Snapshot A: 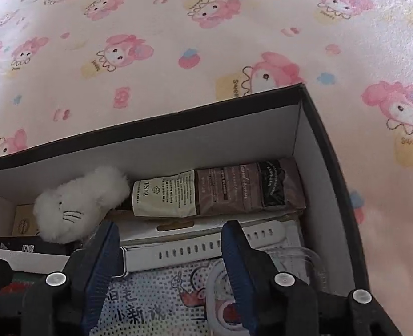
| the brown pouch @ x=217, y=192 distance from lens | 8 in |
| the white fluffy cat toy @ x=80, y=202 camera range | 7 in |
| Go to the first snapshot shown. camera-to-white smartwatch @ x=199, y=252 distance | 7 in |
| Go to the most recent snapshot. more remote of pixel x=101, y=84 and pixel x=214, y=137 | pixel x=101, y=84 |
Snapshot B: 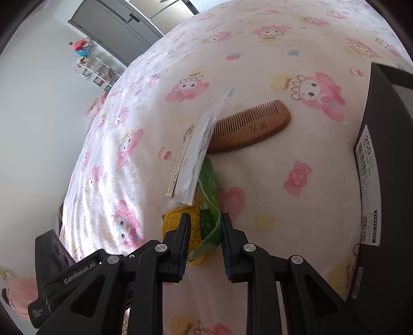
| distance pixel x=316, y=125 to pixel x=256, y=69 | 5 in |
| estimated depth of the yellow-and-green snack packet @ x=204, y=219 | 5 in |
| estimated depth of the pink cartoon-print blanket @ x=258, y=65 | 8 in |
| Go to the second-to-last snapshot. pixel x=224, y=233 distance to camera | 5 in |
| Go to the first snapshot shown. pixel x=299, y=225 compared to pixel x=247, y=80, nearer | pixel x=299, y=225 |
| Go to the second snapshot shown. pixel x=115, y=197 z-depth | 10 in |
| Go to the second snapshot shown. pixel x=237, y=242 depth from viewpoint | 3 in |
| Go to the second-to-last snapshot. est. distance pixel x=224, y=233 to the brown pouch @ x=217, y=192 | 3 in |
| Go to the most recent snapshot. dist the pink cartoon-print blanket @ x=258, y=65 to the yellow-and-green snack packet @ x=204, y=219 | 10 in |
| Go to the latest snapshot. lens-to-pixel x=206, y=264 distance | 6 in |
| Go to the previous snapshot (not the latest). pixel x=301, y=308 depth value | 3 in |
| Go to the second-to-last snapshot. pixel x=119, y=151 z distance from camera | 7 in |
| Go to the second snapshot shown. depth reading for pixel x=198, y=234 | 5 in |
